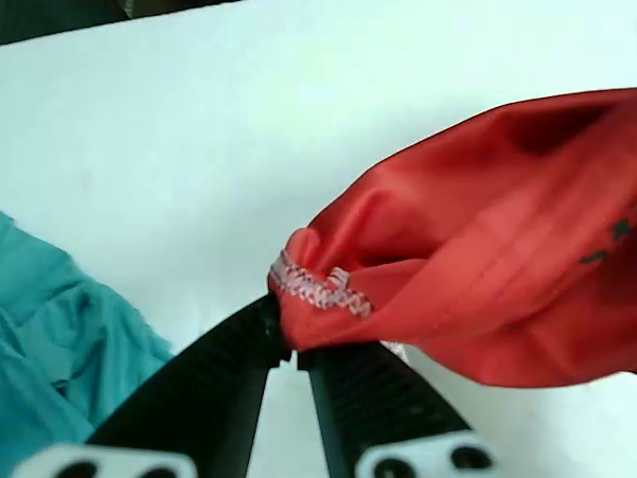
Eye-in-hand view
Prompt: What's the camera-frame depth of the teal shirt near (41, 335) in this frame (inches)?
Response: Depth: 12.0 inches.

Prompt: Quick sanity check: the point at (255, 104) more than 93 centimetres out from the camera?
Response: nope

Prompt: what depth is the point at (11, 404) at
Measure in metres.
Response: Maybe 0.288 metres.

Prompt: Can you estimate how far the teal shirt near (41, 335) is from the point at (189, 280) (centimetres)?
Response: Around 9.7 centimetres, point to point.

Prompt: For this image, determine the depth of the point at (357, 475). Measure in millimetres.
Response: The point at (357, 475) sits about 74 millimetres away.

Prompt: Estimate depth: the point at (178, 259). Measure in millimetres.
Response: That's 338 millimetres.

